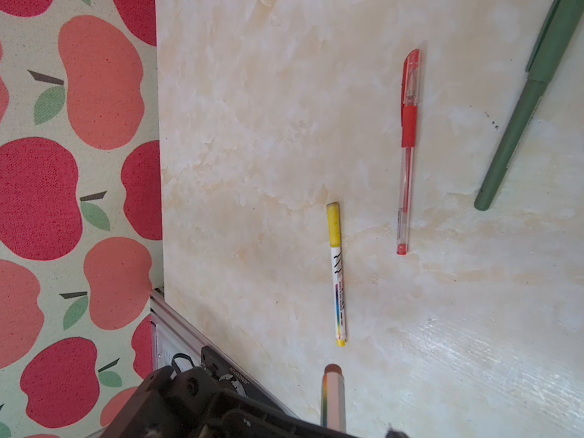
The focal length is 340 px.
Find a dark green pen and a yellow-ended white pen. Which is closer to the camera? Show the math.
Dark green pen: at (570, 2), depth: about 19.7 cm
Yellow-ended white pen: at (331, 207), depth: about 34.3 cm
Compare the depths: 19.7 < 34.3
Closer to the camera: dark green pen
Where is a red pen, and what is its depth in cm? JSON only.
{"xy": [410, 72], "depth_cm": 27.1}
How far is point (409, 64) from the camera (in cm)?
27.0
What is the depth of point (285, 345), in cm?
43.8
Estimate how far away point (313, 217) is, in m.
0.372
